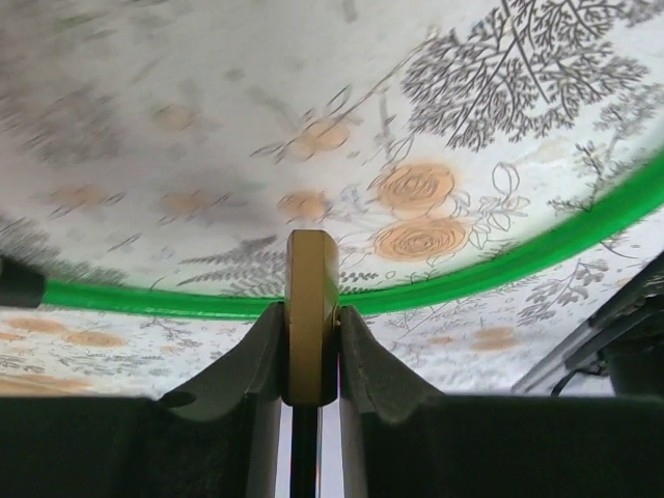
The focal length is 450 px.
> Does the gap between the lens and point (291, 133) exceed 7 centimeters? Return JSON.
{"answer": true}
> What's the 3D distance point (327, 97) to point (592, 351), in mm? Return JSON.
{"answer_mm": 356}
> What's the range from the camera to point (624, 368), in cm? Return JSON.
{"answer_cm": 33.3}
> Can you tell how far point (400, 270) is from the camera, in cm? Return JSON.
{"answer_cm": 21.9}
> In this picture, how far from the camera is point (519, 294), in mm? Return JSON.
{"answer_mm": 258}
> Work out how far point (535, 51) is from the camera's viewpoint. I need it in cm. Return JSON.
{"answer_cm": 10.6}
